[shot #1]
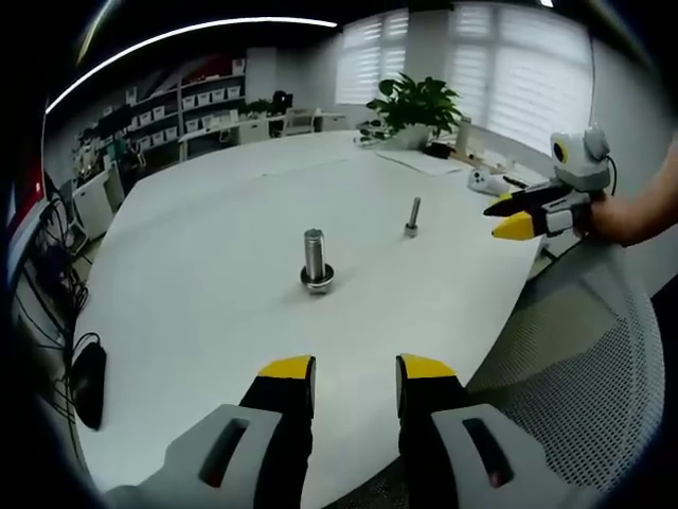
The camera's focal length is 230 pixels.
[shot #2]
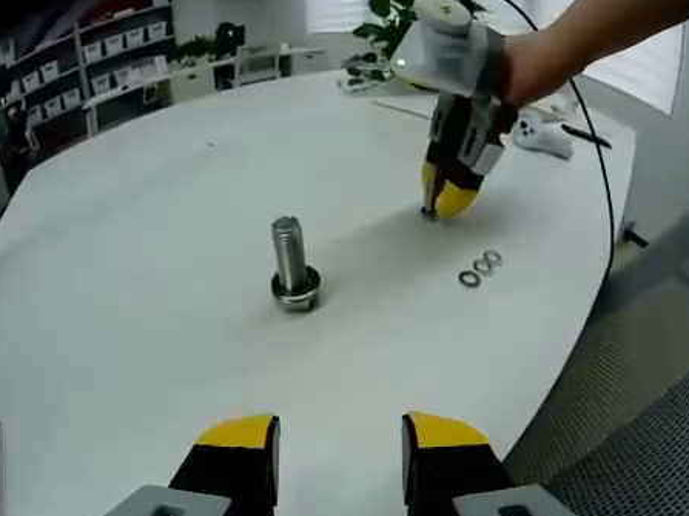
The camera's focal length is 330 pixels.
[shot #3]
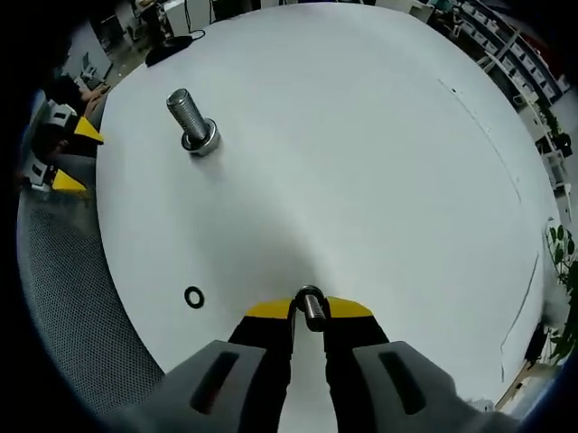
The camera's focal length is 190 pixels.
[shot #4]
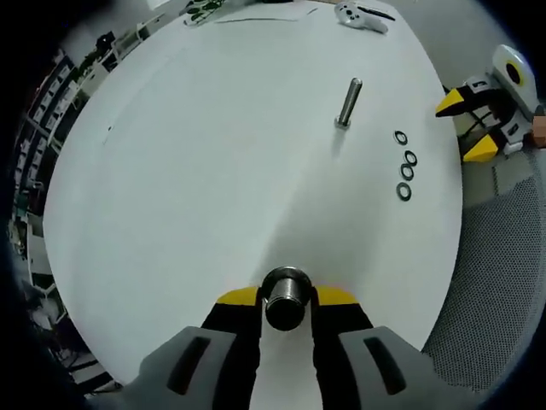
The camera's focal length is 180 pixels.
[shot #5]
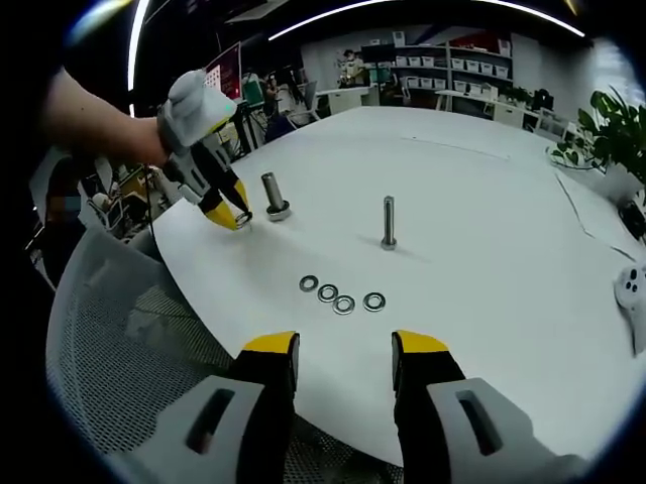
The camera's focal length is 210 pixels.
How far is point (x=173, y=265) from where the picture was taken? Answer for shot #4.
149 millimetres

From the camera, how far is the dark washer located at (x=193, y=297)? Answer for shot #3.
130 millimetres

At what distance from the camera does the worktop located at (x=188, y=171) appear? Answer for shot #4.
169 millimetres

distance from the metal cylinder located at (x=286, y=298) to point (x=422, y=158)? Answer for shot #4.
211 millimetres

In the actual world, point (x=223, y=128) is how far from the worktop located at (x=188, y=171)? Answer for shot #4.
60 millimetres

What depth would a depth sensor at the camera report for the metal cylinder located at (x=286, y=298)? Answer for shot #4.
81 millimetres

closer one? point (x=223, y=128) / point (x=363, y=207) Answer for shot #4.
Point (x=363, y=207)

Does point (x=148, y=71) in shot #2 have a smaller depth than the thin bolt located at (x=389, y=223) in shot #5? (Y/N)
N

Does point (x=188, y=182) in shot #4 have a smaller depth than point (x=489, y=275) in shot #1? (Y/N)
Y

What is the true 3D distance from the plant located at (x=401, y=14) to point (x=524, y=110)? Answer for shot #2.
460 millimetres

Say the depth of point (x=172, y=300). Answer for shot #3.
128 millimetres

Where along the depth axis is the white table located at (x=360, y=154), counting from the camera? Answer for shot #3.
165 millimetres

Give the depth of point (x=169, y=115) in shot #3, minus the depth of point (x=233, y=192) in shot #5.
-98 millimetres

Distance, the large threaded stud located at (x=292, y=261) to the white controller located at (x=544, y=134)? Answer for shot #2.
580 millimetres

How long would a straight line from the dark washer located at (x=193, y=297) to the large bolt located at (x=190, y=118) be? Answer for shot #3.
145 millimetres

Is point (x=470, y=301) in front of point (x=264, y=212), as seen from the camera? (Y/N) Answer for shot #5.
Y

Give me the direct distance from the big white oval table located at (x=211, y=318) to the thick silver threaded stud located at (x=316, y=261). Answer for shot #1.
133 millimetres

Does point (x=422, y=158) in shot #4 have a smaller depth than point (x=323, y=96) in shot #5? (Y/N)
Y

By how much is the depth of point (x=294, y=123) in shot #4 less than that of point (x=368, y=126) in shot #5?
469 millimetres

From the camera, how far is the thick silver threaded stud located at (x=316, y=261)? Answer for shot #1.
220 millimetres

